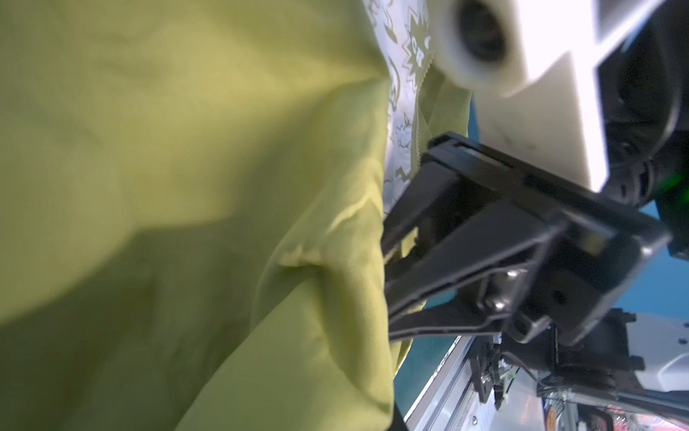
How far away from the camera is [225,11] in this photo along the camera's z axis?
3.65 inches

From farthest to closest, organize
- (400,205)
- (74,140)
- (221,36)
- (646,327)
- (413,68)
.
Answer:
(646,327), (413,68), (400,205), (221,36), (74,140)

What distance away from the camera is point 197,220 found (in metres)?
0.096

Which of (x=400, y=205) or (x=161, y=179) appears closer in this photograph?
(x=161, y=179)

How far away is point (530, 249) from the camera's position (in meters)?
0.098

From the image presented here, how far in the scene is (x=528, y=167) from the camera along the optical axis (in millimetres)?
114

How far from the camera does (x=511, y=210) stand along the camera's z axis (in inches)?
4.10

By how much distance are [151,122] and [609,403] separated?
18.63 inches

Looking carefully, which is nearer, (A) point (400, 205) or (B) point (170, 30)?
(B) point (170, 30)

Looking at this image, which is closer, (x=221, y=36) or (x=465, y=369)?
(x=221, y=36)

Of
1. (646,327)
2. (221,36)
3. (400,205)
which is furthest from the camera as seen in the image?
(646,327)

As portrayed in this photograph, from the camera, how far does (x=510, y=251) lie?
0.095 metres

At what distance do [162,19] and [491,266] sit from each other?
0.443 ft

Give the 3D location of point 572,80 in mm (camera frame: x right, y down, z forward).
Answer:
(61, -34, 72)

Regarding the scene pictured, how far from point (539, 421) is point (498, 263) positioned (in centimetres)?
75.4

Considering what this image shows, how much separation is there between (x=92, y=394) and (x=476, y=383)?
14.26 inches

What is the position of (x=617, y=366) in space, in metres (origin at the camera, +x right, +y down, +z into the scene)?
(0.298, 0.153, 0.277)

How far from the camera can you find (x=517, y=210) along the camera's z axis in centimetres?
10.4

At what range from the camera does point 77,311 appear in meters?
0.075

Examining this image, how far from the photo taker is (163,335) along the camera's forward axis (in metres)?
0.091

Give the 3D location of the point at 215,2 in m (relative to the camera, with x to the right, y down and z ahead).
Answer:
(-0.043, -0.066, 0.091)

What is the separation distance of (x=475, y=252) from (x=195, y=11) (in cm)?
12.4

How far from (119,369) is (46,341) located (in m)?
0.021
